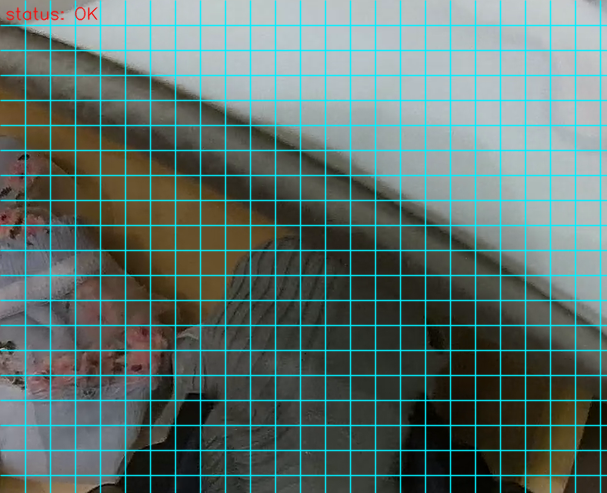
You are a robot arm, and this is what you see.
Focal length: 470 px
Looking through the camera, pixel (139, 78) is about 64 mm away.
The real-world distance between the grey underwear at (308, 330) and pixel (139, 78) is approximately 68 mm.
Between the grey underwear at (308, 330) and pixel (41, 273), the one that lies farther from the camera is pixel (41, 273).
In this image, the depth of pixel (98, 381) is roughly 140 mm.
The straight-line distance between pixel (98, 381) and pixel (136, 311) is 28 mm.
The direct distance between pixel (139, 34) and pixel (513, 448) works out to 154 mm.
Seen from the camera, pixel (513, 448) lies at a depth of 133 mm.
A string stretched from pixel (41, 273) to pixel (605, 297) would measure 164 mm.
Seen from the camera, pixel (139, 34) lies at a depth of 66 mm.
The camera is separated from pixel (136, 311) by 153 mm.
